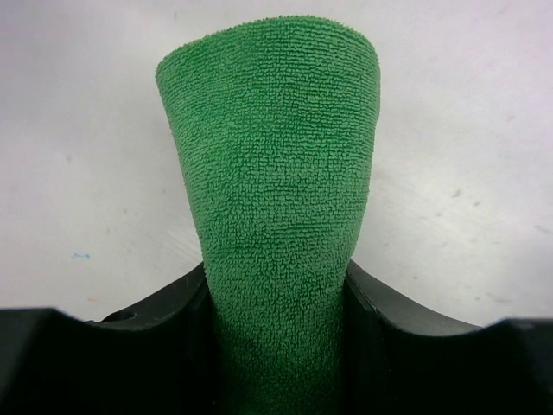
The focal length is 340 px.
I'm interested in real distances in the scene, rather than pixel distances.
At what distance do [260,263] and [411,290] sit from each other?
17.7cm

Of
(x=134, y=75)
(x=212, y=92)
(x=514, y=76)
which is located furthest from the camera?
(x=134, y=75)

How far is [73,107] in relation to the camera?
0.263 metres

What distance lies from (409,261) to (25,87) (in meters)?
0.324

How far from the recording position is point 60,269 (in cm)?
26.8

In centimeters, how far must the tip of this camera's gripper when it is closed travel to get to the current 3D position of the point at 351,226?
4.8

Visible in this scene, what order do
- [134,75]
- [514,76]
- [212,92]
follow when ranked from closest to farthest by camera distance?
[212,92] < [514,76] < [134,75]

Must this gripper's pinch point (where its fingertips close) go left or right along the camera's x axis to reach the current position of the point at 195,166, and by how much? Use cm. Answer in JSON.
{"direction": "left", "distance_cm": 2.6}

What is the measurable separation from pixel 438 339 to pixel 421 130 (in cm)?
22.0

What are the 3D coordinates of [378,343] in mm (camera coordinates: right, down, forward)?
(20, 28, 72)

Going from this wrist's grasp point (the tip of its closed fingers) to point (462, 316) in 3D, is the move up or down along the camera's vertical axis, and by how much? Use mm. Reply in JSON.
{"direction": "down", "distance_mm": 55}

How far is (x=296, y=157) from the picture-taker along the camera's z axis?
0.096 metres

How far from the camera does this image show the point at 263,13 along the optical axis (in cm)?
24.7

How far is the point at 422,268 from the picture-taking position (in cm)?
24.0

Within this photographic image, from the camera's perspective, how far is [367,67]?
4.06 inches

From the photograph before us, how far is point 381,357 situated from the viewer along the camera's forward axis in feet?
0.229

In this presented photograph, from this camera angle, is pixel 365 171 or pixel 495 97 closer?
pixel 365 171

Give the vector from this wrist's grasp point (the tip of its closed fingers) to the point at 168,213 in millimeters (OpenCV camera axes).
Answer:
(-86, -17, 108)

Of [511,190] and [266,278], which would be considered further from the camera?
[511,190]

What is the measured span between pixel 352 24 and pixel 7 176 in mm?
293

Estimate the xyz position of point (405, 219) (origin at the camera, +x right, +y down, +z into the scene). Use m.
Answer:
(0.086, 0.004, 0.240)

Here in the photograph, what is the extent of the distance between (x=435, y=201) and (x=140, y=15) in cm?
25.9

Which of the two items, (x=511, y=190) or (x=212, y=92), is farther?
(x=511, y=190)

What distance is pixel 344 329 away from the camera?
11.1 cm

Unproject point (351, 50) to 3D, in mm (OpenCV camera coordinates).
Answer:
(20, -47, 97)

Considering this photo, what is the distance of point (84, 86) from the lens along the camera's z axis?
0.262m

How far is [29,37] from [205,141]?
10.60 inches
